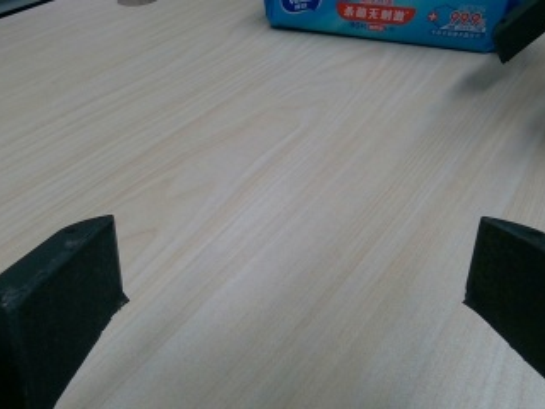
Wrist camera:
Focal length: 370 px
<question>Report the point-to-point distance between the spot at pixel 390,79 and the spot at pixel 123,155. Give it in metres. Use a full sentence.</question>
<answer>Measured in 3D, the distance from the spot at pixel 390,79 to the spot at pixel 123,155 is 0.195 meters.</answer>
<question>Is the camera closer to the spot at pixel 390,79 than to the spot at pixel 496,336? Answer yes or no.</question>
<answer>No</answer>
<question>What's farther from the viewpoint: the spot at pixel 460,67 or the spot at pixel 123,155? Use a full sentence.</question>
<answer>Comparing the spot at pixel 460,67 with the spot at pixel 123,155, the object at greater depth is the spot at pixel 460,67.</answer>
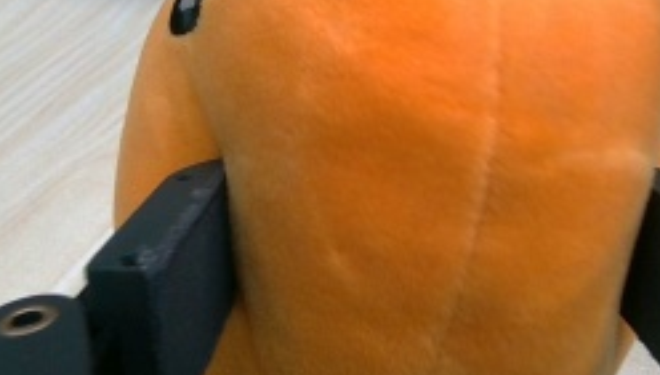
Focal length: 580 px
<question>Report the point-to-point distance between the spot at pixel 326,198 and the spot at pixel 102,99. Give it in metres. Use a full sentence.</question>
<answer>Measured in 3D, the distance from the spot at pixel 326,198 to the spot at pixel 102,99 is 0.190 meters.</answer>
<question>Is the camera closer to the spot at pixel 501,30 than to the spot at pixel 102,99? Answer yes or no.</question>
<answer>Yes</answer>
